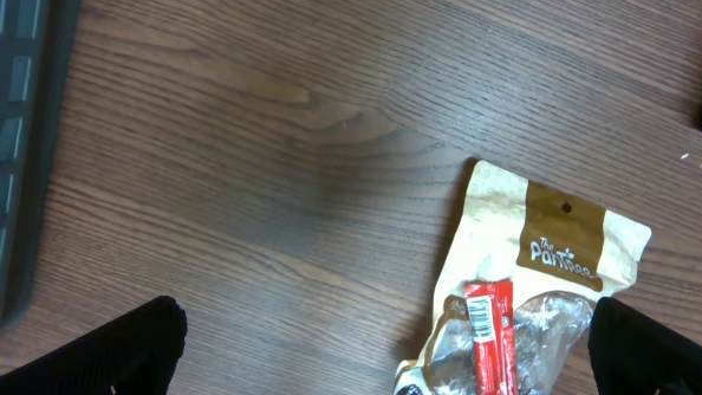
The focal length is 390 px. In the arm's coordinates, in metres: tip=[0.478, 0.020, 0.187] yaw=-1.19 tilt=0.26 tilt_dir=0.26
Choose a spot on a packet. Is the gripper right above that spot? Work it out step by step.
Packet: at (541, 240)
Spot straight below the gripper: (370, 177)
Offset right in the picture ≈ 0.118 m
Offset up in the picture ≈ -0.039 m
Picture right, in the arm's axes = (cos(yaw), sin(yaw)) = (cos(-1.19), sin(-1.19)) = (0.372, -0.928)
Picture up, in the arm's axes = (-sin(yaw), cos(yaw)) = (0.928, 0.372)
Move = offset right * picture right + offset up * picture up = 0.118 * (0.372, -0.928) + (-0.039) * (0.928, 0.372) = (0.008, -0.124) m
Goal = tip + move = (0.478, 0.020) + (0.008, -0.124) = (0.486, -0.104) m
Distance to move = sqrt(0.008^2 + (-0.124)^2) = 0.124 m
Lined up (within 0.02 m)? 0.124 >= 0.02, so no
